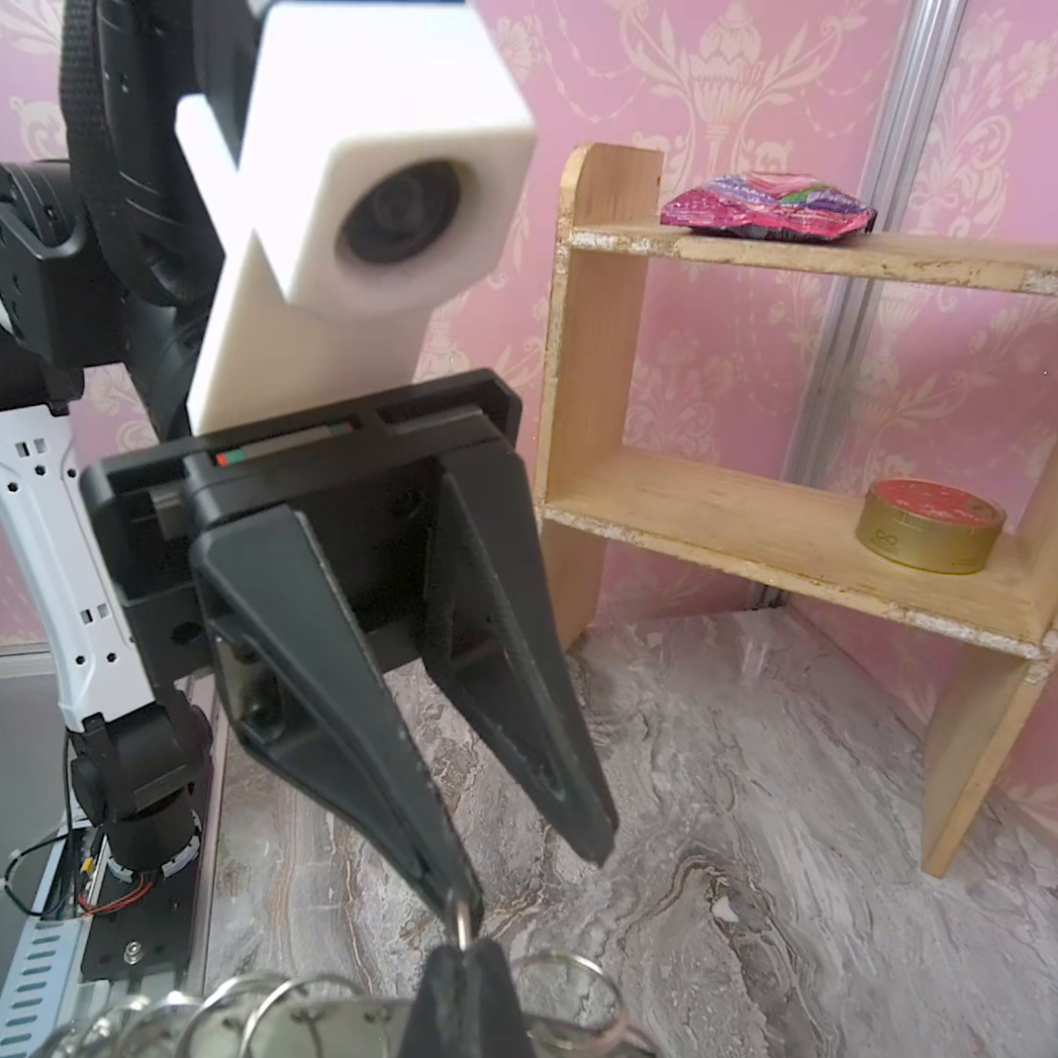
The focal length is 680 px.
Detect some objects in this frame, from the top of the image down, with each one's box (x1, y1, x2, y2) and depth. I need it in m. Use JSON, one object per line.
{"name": "pink snack packet", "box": [661, 174, 876, 243], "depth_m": 0.446}
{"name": "wooden shelf", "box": [539, 448, 1042, 659], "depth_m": 0.583}

